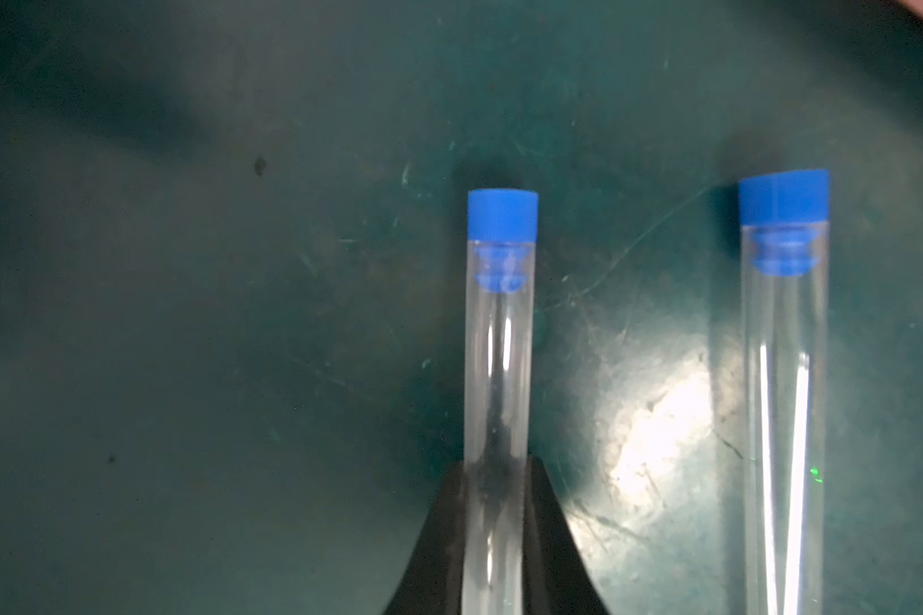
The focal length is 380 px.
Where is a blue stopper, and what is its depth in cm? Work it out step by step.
Location: (504, 212)
Endpoints: (468, 215), (537, 216)
Size in pixels = sqrt((537 - 468)^2 + (216 - 215)^2) = 69 px
Actual size ≈ 1.4 cm
Distance from the camera = focal length * actual size / size in pixels = 380 * 1.4 / 69 = 7.7 cm
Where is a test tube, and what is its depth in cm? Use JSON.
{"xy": [783, 200], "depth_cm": 7.4}
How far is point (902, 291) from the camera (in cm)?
8.5
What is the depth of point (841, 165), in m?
0.083
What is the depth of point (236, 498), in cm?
9.5
